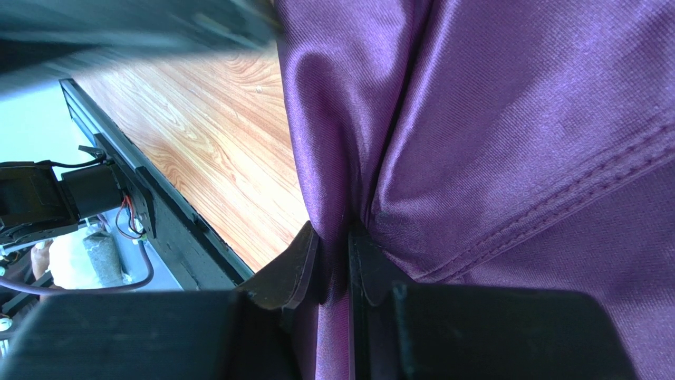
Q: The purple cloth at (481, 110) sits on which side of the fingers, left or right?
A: right
